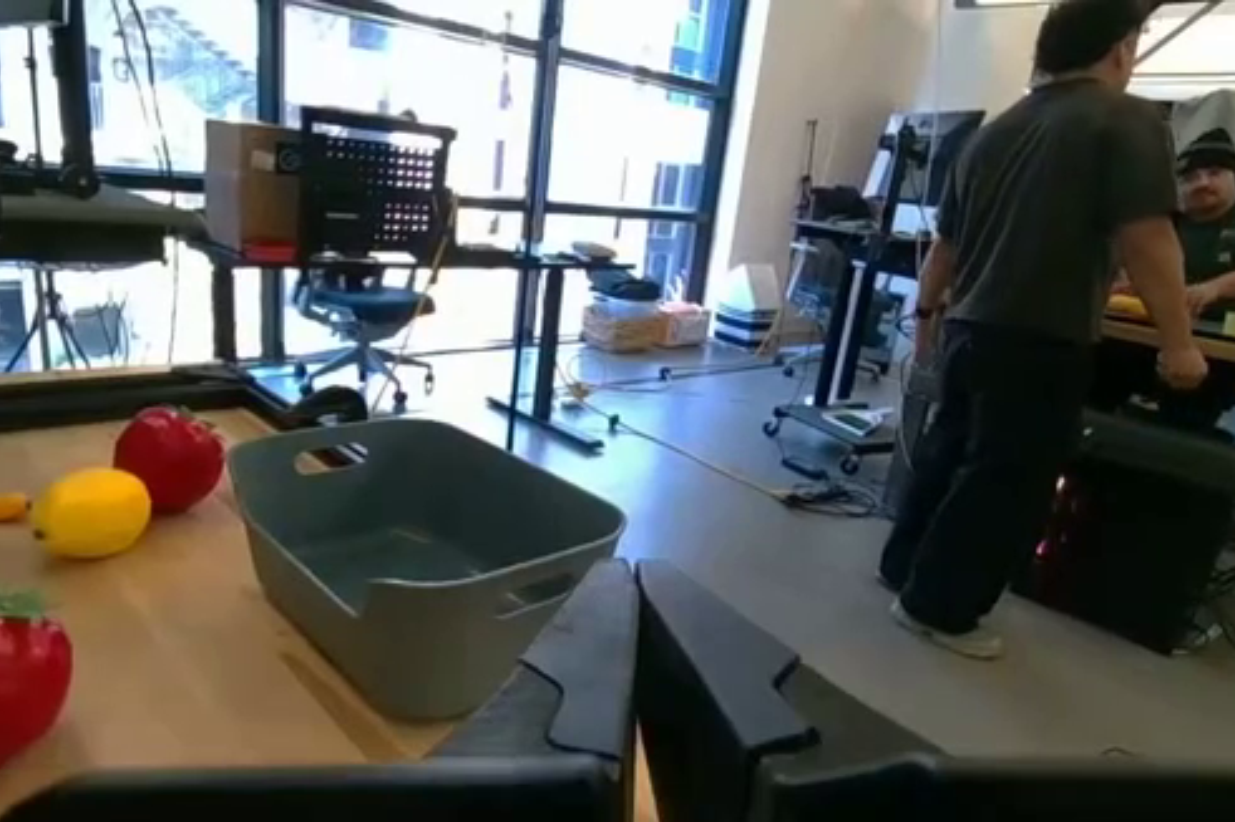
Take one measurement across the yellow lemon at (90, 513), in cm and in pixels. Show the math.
Physical span: about 5.0 cm
Opposite edges: (90, 468), (90, 556)
Span in the image = 556 - 468 = 88 px
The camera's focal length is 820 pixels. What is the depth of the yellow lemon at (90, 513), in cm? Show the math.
Depth = focal length * physical span / span in the image = 820 * 5.0 / 88 = 46.6 cm
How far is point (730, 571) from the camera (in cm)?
259.7
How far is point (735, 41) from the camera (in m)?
5.217
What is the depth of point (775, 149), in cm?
539.9
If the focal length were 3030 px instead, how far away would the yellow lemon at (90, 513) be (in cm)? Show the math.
Depth = focal length * physical span / span in the image = 3030 * 5.0 / 88 = 172.2 cm
